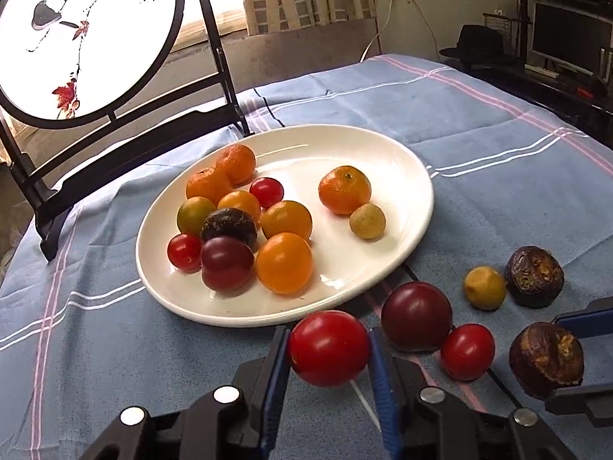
[INFO] the shiny red tomato span across: 3 cm.
[INFO] the shiny red tomato located at column 329, row 348 to the blue cloth located at column 510, row 168 dist: 30 cm.
[INFO] the glossy white oval plate-the shiny red tomato closer to camera: The shiny red tomato.
